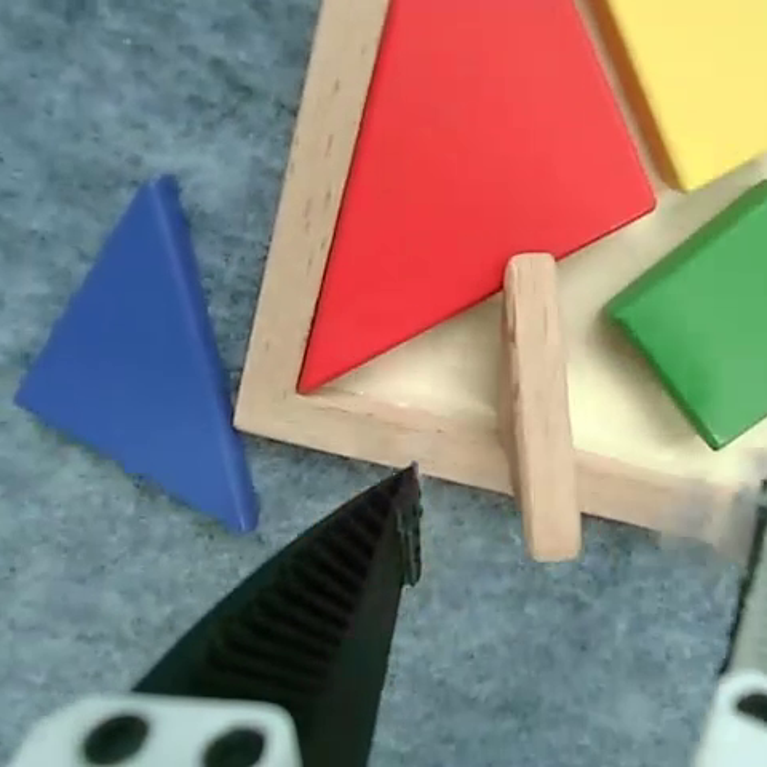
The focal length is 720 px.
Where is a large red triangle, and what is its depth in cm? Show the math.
Pixel: (473, 178)
Edge pixels: (372, 75), (489, 295)
Span in pixels = sqrt((489 - 372)^2 + (295 - 75)^2) = 249 px
Real span: about 3.9 cm
Distance = focal length * real span / span in pixels = 720 * 3.9 / 249 = 11.3 cm
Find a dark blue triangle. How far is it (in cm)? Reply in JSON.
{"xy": [139, 360], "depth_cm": 12.2}
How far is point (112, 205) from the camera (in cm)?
12.3
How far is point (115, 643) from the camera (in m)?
0.15
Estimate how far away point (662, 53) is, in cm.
11.1
